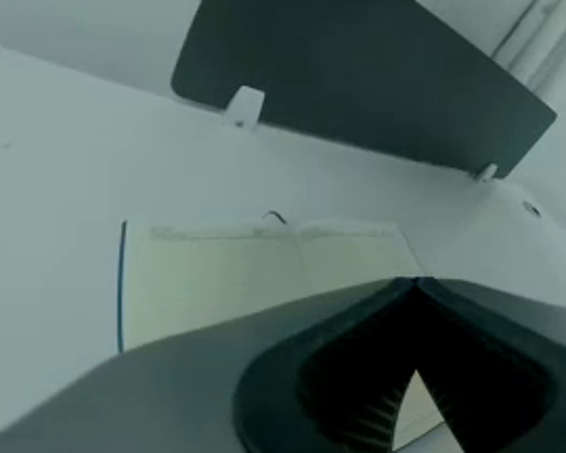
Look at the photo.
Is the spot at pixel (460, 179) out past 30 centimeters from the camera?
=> Yes
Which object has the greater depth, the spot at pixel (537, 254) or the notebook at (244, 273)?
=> spot at pixel (537, 254)
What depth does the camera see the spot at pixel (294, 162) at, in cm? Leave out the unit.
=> 43.1
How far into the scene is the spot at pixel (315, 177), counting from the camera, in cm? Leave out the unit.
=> 42.7
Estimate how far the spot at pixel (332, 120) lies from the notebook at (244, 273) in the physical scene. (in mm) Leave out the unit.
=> 263
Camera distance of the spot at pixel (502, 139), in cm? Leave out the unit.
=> 57.2
